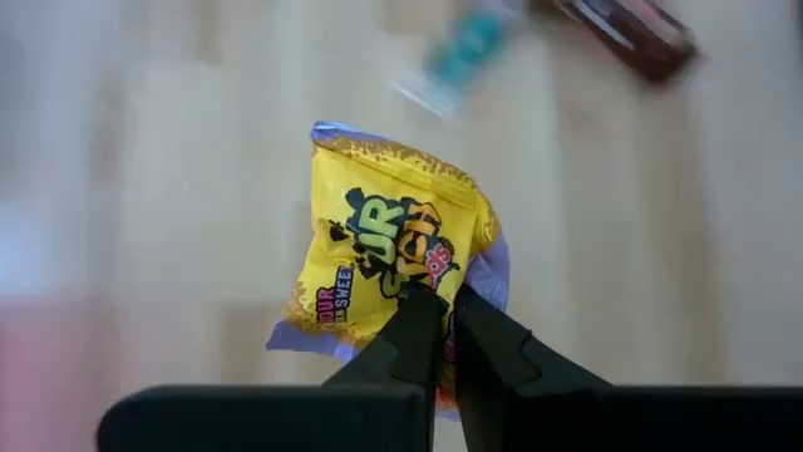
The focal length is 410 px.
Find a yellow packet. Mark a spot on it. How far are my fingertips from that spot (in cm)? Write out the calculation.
Where the fingertips would meet: at (442, 301), depth: about 11.0 cm
Yellow packet: at (390, 245), depth: about 10.3 cm
Forward = object depth - fingertip depth = 10.3 - 11.0 = -0.7 cm
Right of the fingertips: about -1.4 cm
Down from the fingertips: about -1.5 cm
Total distance = sqrt(forward^2 + right^2 + down^2) = sqrt((-0.7)^2 + (-1.4)^2 + (-1.5)^2) = 2.2 cm
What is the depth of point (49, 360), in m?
0.20
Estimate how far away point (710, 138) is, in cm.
21.1
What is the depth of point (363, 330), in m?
0.10
